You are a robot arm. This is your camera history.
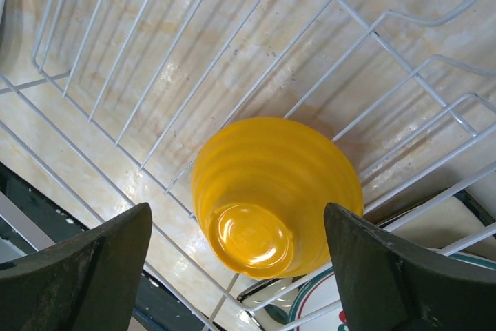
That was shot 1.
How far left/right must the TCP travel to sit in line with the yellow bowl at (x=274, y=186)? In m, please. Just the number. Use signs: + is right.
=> 0.020
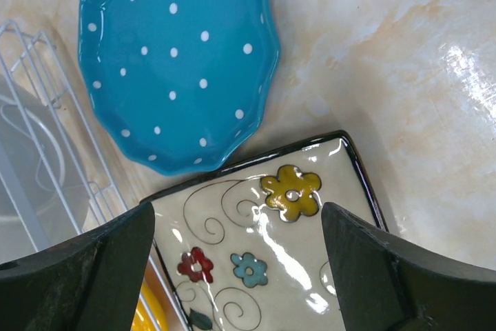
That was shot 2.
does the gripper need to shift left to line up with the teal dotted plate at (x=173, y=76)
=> Yes.
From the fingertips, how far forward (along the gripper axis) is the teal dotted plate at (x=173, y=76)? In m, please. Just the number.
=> 0.142
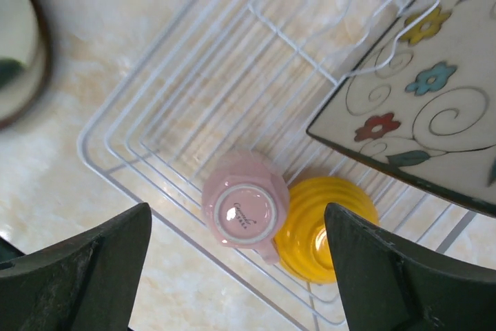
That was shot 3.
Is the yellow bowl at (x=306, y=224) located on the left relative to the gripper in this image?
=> No.
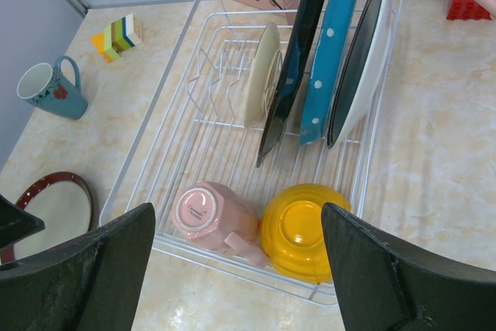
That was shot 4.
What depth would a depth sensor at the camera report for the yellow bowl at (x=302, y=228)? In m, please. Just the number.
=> 0.340
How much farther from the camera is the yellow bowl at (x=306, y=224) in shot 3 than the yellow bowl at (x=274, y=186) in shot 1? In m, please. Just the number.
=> 0.132
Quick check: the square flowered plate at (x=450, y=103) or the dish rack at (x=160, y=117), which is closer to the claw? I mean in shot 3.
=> square flowered plate
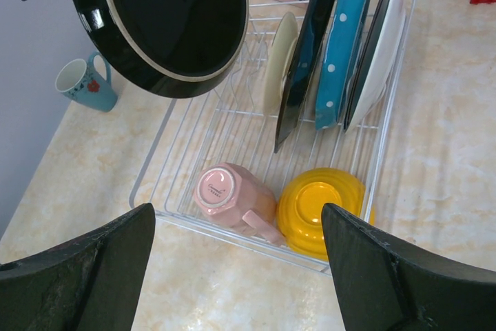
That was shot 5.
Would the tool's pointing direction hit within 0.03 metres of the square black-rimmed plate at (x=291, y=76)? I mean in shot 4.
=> No.
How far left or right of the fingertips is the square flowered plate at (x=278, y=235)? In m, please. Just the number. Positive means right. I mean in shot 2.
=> 0.031
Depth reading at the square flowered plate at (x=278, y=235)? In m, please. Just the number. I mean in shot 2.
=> 0.244
